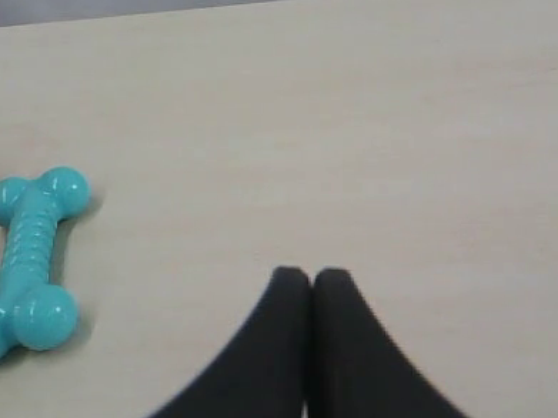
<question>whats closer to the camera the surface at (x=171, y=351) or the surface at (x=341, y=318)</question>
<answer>The surface at (x=341, y=318) is closest.</answer>
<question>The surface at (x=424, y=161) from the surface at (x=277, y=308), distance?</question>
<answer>approx 35.0 cm</answer>
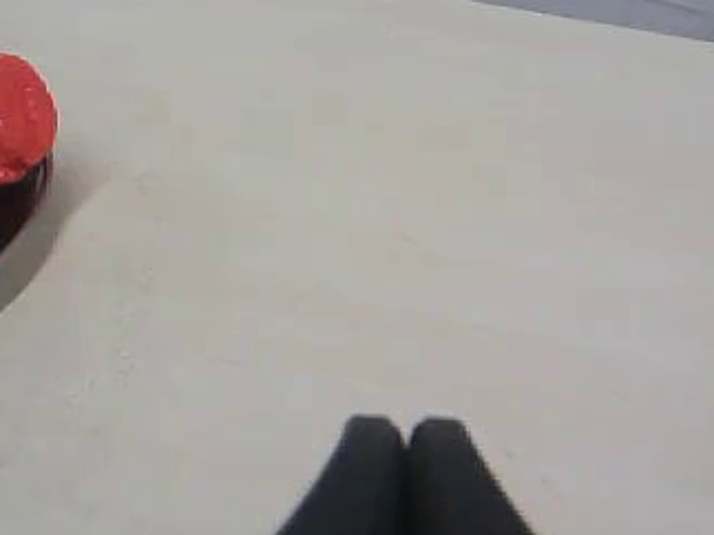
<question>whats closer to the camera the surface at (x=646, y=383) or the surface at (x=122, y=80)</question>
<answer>The surface at (x=646, y=383) is closest.</answer>
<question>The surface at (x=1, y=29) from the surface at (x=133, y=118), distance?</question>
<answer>approx 12.8 cm</answer>
